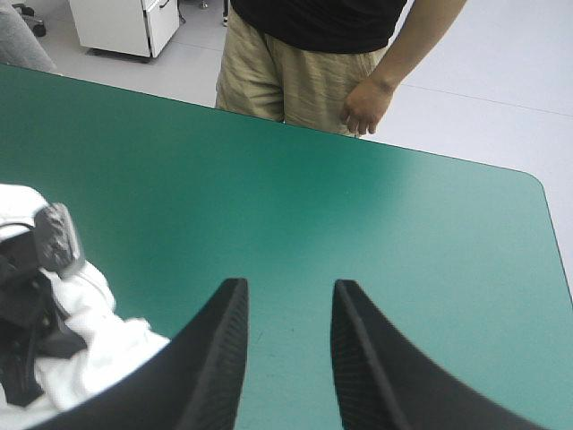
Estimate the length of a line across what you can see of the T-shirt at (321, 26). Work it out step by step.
True size ≈ 25.3 cm
Opposite edges: (254, 26), (394, 26)
Apparent size = 394 - 254 = 140 px
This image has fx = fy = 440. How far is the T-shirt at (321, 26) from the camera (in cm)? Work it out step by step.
Distance = focal length * true size / apparent size = 440 * 25.3 / 140 = 79.5 cm
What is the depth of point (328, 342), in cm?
50.2
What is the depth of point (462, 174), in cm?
73.8
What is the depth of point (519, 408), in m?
0.468
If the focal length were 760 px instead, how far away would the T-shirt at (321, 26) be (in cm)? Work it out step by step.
Distance = focal length * true size / apparent size = 760 * 25.3 / 140 = 137.3 cm
